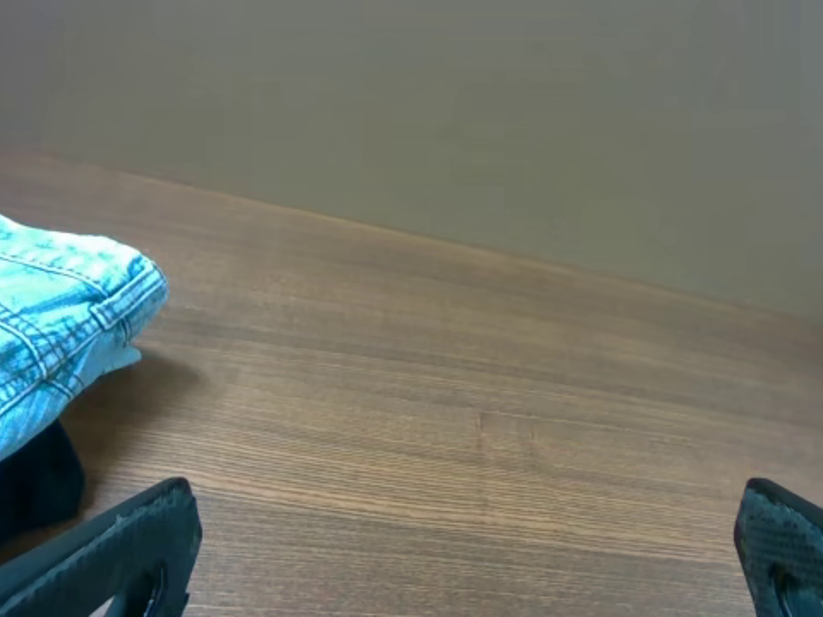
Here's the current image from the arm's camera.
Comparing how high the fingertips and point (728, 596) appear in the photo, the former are higher.
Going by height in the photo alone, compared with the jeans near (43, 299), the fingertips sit lower.
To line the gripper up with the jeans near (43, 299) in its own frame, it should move 20.1 centimetres to the left and 3.7 centimetres down.
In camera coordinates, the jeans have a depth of 25.8 centimetres.
